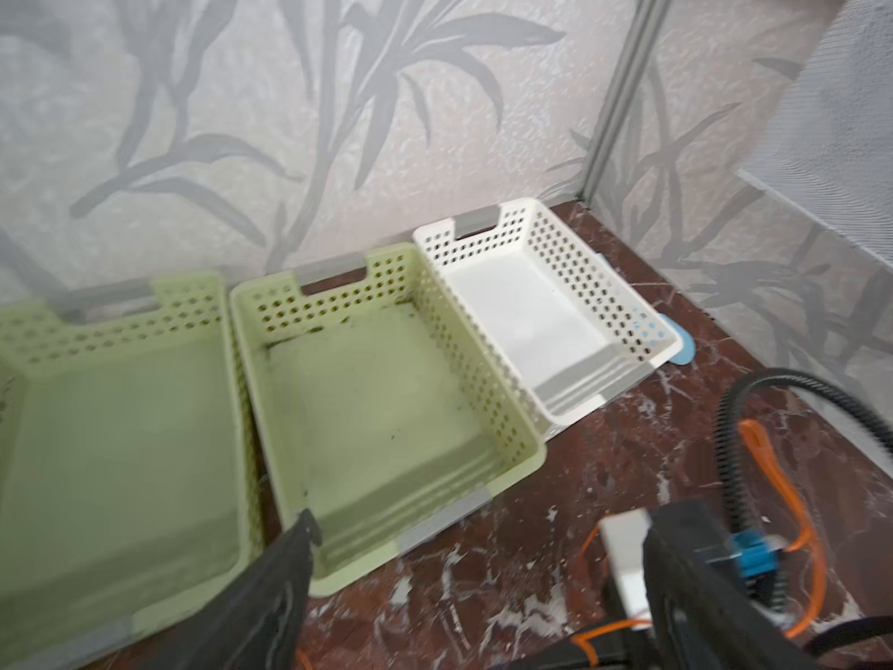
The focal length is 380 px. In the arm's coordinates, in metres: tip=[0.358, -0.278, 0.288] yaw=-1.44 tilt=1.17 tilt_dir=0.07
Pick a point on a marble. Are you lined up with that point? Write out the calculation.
Marble: pixel (491, 592)
Where the gripper would land if it went straight down: (421, 633)
Gap right in the image ~ 0.060 m
Gap up in the image ~ 0.027 m
Image right, in the arm's axes = (cos(yaw), sin(yaw)) = (cos(-1.44), sin(-1.44)) = (0.130, -0.991)
Image up, in the arm's axes = (-sin(yaw), cos(yaw)) = (0.991, 0.130)
Move = gap right * image right + gap up * image up = 0.060 * (0.130, -0.991) + 0.027 * (0.991, 0.130) = (0.035, -0.056) m
Goal = tip + move = (0.358, -0.278) + (0.035, -0.056) = (0.393, -0.334) m
Length of the move = sqrt(0.035**2 + (-0.056)**2) = 0.066 m
Lined up (within 0.02 m)? 0.066 >= 0.02, so no
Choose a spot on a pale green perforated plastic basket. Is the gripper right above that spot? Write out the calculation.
Pale green perforated plastic basket: pixel (398, 436)
Where the gripper would land if it went straight down: (421, 633)
Gap right in the image ~ -0.038 m
Gap up in the image ~ 0.158 m
Image right, in the arm's axes = (cos(yaw), sin(yaw)) = (cos(-1.44), sin(-1.44)) = (0.130, -0.991)
Image up, in the arm's axes = (-sin(yaw), cos(yaw)) = (0.991, 0.130)
Move = gap right * image right + gap up * image up = -0.038 * (0.130, -0.991) + 0.158 * (0.991, 0.130) = (0.152, 0.058) m
Goal = tip + move = (0.358, -0.278) + (0.152, 0.058) = (0.510, -0.220) m
Length of the move = sqrt(0.152**2 + 0.058**2) = 0.163 m
Lined up (within 0.02 m)? 0.163 >= 0.02, so no
